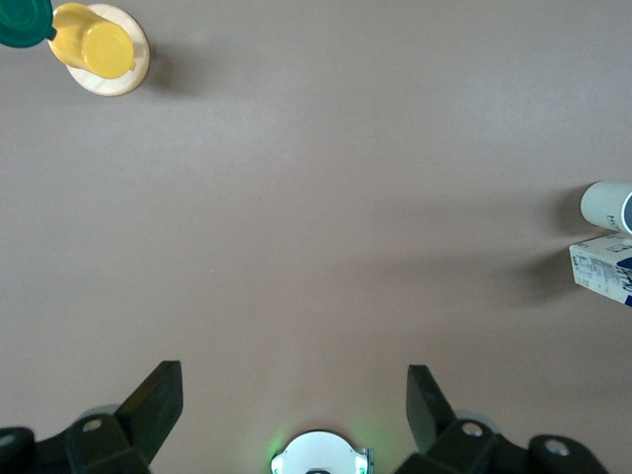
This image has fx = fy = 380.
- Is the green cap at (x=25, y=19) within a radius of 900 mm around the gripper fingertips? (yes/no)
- Yes
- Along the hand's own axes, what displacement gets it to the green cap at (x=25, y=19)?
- Left: 258 mm, up: 248 mm, forward: 206 mm
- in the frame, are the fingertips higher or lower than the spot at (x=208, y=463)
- Higher
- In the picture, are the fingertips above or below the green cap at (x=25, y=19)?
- Below
